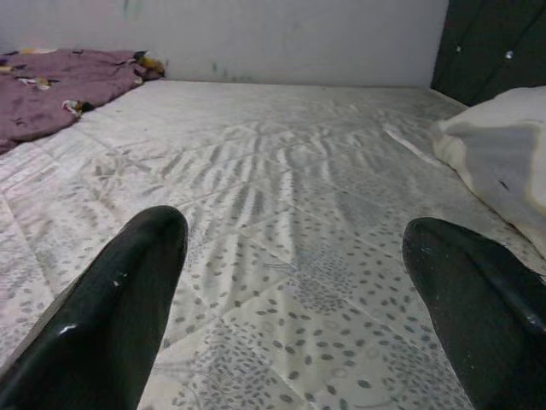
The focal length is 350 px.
(1) Depth reading at the surface at (103, 98) (inches)?
Solution: 38.9
(2) Which is closer to the camera if you compare the surface at (22, 75) and the surface at (441, 310)?
Solution: surface at (441, 310)
(3) Calculate the distance from the surface at (441, 310) to the surface at (485, 176). I need it in inches.
Solution: 20.5
(4) Let me know the depth of the surface at (374, 240). I need it in inches.
Solution: 16.4
(5) For the log: distance between the surface at (378, 190) and the surface at (103, 98) (inches)?
Solution: 32.9
